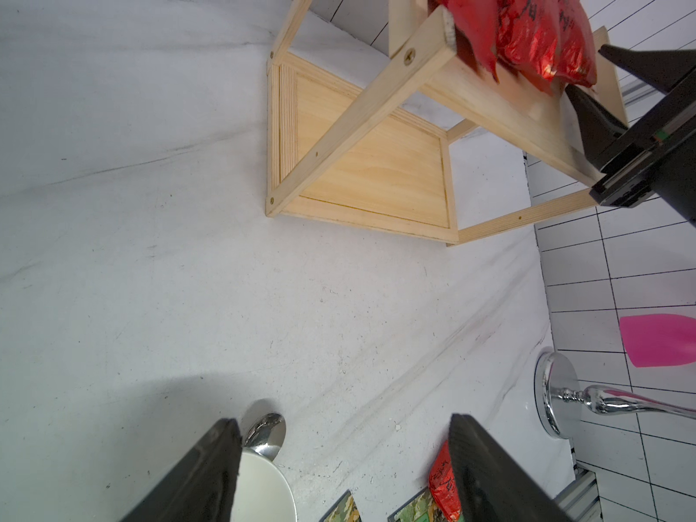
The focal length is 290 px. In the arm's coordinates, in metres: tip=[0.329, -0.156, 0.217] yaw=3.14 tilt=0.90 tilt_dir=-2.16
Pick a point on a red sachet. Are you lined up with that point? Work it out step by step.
Red sachet: pixel (576, 66)
Where the gripper would land if lowered straight down: (206, 373)
Offset right in the picture: about 0.183 m
Offset up in the picture: about 0.205 m
Picture right, in the arm's axes = (cos(yaw), sin(yaw)) = (cos(3.14), sin(3.14)) = (-1.000, 0.002)
Picture up, in the arm's axes = (-sin(yaw), cos(yaw)) = (-0.002, -1.000)
Move = offset right * picture right + offset up * picture up = 0.183 * (-1.000, 0.002) + 0.205 * (-0.002, -1.000) = (-0.183, -0.205) m
New position = tip + move = (0.329, -0.156) + (-0.183, -0.205) = (0.146, -0.361) m
Distance to move = sqrt((-0.183)^2 + (-0.205)^2) = 0.275 m
Lined up (within 0.02 m)? 0.275 >= 0.02, so no
